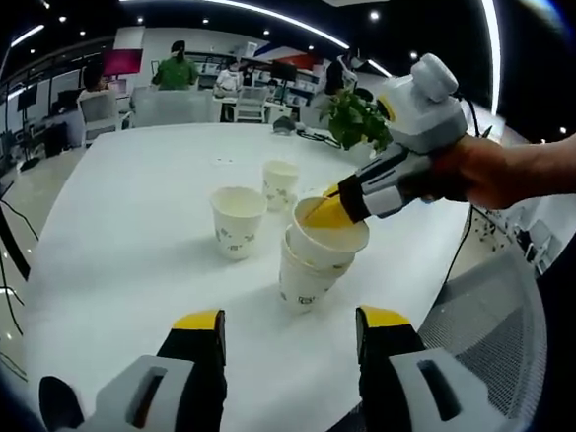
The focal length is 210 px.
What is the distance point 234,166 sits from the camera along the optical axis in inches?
22.27

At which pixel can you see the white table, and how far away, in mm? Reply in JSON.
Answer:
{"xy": [115, 244], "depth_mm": 243}

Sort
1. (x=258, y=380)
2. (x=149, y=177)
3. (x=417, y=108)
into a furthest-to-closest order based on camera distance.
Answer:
(x=149, y=177)
(x=258, y=380)
(x=417, y=108)

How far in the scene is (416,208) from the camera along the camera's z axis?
2.006 ft

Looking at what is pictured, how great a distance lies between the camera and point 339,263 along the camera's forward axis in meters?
0.17

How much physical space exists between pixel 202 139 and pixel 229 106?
8.095ft

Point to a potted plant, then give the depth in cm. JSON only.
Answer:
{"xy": [359, 118], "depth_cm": 74.7}

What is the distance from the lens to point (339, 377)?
0.17 meters

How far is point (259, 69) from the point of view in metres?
4.45

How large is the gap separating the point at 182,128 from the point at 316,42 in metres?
5.71

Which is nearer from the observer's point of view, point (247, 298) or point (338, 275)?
point (338, 275)

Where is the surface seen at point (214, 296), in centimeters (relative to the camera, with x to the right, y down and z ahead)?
(-9.0, 9.8, 23.1)

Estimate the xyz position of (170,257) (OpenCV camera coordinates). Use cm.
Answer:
(-16.8, 6.0, 25.9)

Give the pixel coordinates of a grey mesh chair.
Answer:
(480, 313)

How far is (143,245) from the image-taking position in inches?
10.30

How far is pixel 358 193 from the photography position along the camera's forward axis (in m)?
0.18

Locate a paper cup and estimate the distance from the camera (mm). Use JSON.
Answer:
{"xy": [327, 236], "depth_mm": 195}

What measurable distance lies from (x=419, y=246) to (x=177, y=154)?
72.8 centimetres

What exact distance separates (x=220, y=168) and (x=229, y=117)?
2.78 metres

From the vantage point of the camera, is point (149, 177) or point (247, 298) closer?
point (247, 298)

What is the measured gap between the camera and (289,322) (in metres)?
0.22
